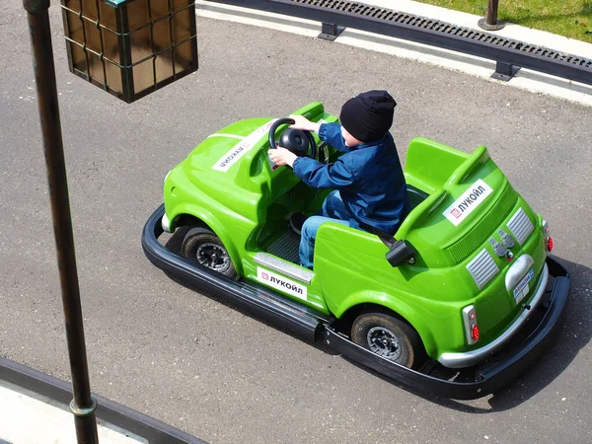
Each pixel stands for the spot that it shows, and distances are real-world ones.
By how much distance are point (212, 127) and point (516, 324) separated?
3401mm

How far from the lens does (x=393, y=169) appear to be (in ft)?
17.8

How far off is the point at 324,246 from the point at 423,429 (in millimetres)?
1181

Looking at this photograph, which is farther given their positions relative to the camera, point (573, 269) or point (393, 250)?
point (573, 269)

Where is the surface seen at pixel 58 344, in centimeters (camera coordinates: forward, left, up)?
(603, 148, -77)

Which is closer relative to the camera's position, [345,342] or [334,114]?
[345,342]

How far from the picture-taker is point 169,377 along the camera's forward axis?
5789mm

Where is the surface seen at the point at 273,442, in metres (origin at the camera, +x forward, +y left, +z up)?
(5.39, 0.12, -1.23)

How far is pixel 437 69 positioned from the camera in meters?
8.67

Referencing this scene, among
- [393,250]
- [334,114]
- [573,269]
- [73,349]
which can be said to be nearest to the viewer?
[73,349]

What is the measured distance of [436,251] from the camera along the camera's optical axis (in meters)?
5.23

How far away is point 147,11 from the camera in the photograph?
391cm

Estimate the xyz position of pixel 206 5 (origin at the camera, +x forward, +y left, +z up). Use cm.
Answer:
(972, 90, 218)

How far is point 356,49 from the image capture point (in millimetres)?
8961

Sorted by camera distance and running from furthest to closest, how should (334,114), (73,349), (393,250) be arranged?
(334,114)
(393,250)
(73,349)

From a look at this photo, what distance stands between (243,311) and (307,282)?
2.24ft

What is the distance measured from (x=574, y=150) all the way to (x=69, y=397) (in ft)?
14.7

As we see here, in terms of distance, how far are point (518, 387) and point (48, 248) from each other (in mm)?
3314

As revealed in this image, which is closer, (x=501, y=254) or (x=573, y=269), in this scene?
(x=501, y=254)

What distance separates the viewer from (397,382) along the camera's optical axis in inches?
225

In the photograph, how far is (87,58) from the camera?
13.5 ft

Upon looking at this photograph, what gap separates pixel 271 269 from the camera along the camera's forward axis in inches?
230

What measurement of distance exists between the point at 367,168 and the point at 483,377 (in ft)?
4.37
